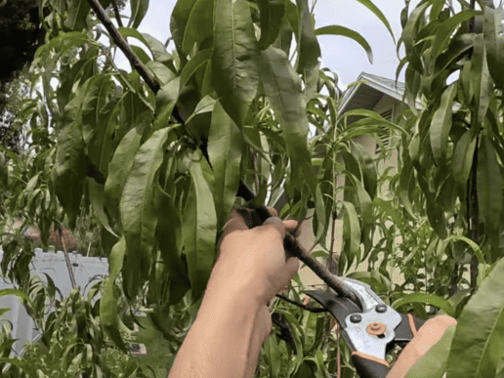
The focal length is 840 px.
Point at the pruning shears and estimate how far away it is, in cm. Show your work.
Position in the image: (353, 311)
Endpoints: (255, 207), (389, 369)
Size in the image = sqrt((389 - 255)^2 + (369 - 207)^2) = 210 px
Actual size: about 18.5 cm
Distance = focal length * actual size / size in the image = 840 * 18.5 / 210 = 74.0 cm
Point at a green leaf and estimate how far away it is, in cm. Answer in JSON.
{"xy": [484, 344], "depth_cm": 43.7}
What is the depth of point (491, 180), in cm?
76.7
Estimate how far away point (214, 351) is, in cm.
59.2
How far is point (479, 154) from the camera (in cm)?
77.7
